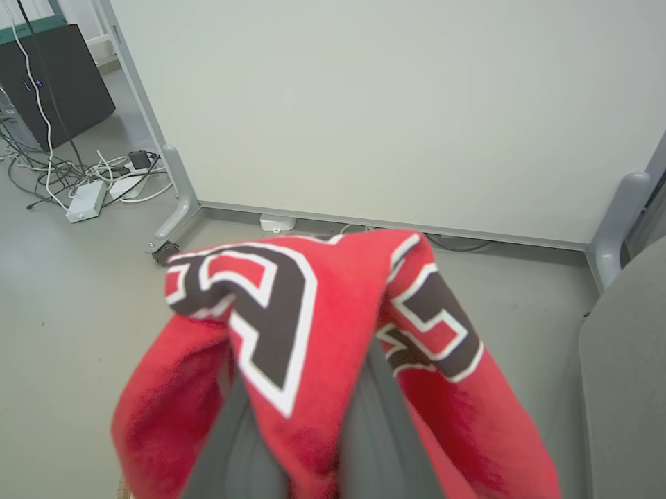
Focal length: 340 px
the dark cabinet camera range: 151 centimetres.
